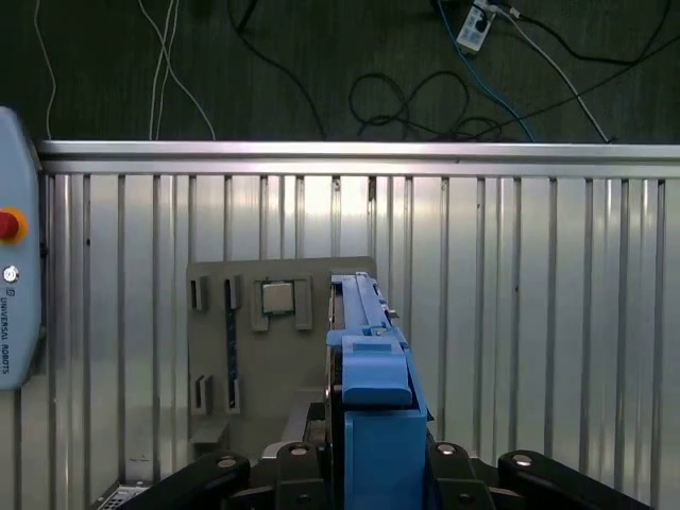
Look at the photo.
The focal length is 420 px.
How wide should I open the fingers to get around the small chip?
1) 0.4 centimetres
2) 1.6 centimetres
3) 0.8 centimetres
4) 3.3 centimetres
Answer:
4)
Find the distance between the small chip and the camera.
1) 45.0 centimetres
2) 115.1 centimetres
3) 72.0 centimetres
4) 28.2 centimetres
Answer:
1)
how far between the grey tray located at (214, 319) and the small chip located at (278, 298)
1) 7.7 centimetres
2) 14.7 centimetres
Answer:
1)
